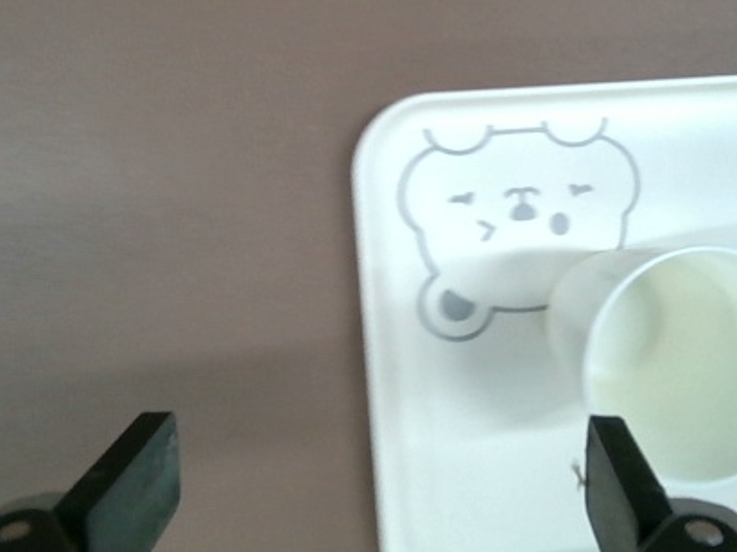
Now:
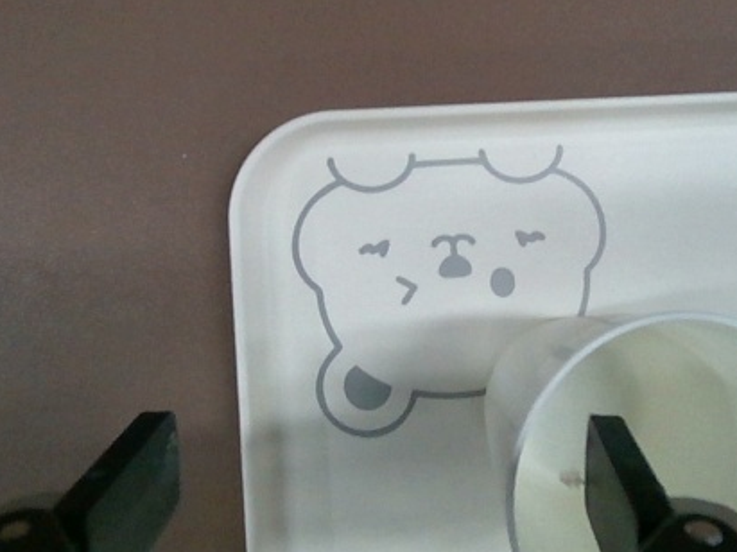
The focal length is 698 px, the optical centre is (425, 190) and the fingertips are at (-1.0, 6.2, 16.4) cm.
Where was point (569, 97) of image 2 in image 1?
[612, 78]
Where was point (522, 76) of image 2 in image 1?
[576, 61]
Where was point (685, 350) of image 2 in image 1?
[701, 274]
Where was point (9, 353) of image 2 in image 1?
[182, 279]
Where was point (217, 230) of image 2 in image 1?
[342, 185]
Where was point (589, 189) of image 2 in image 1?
[627, 151]
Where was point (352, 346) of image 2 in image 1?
[445, 273]
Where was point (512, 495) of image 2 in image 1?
[575, 384]
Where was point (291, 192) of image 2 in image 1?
[396, 156]
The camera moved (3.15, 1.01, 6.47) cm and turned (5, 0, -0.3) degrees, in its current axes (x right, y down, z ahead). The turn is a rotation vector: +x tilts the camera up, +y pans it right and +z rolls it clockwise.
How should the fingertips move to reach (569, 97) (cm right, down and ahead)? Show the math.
Match in image 1: (612, 78)
Lens distortion: small
Without the rotation = (612, 78) rotated by (-5, 0, 0.3) degrees = (611, 141)
Shift in y = 141 - 97 = 44 px
Pixels from centre = 141 - 190 = -49 px
Depth = (focal length * move down - pixels from centre * move ahead) / shift = (698 * 1.01 - (-49) * 6.47) / 44 = (704.98 - (-317.03)) / 44 = 1022.01 / 44 = 23.2 cm
Right of the camera = (x - centre x) * depth / focal length = (569 - 425) * 23.2 / 698 = 4.8 cm
Down from the camera = (y - centre y) * depth / focal length = (97 - 190) * 23.2 / 698 = -3.1 cm
From the fingertips = (right, down, depth) - fingertips = (4.8, -3.1, 23.2) - (-1.0, 6.2, 16.4) = (5.8, -9.3, 6.8) cm
Would the fingertips close on that exact spot? no
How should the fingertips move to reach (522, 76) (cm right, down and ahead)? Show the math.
Match in image 1: (576, 61)
Lens distortion: small
Without the rotation = (576, 61) rotated by (-5, 0, 0.3) degrees = (575, 124)
Shift in x = 575 - 522 = 53 px
Pixels from centre = 575 - 425 = 150 px
Depth = (focal length * move right - pixels from centre * move ahead) / shift = (698 * 3.15 - 150 * 6.47) / 53 = (2198.7 - 970.5) / 53 = 1228.2 / 53 = 23.2 cm
Right of the camera = (x - centre x) * depth / focal length = (522 - 425) * 23.2 / 698 = 3.2 cm
Down from the camera = (y - centre y) * depth / focal length = (76 - 190) * 23.2 / 698 = -3.8 cm
From the fingertips = (right, down, depth) - fingertips = (3.2, -3.8, 23.2) - (-1.0, 6.2, 16.4) = (4.2, -10.0, 6.8) cm
Would the fingertips close on that exact spot? no
